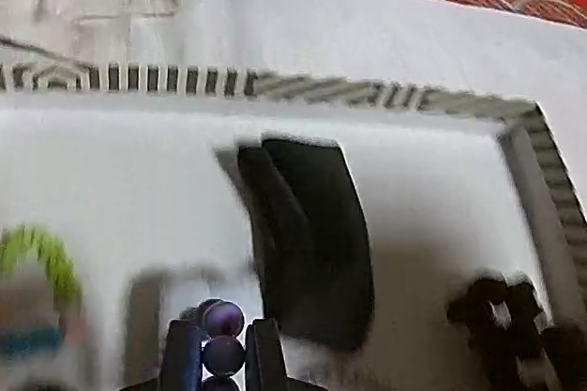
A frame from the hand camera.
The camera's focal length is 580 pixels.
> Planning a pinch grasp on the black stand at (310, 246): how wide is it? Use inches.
~2.2 inches
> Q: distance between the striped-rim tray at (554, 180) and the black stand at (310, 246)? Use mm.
~164 millimetres
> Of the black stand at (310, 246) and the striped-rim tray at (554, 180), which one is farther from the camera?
the striped-rim tray
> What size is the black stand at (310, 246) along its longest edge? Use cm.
~10.8 centimetres
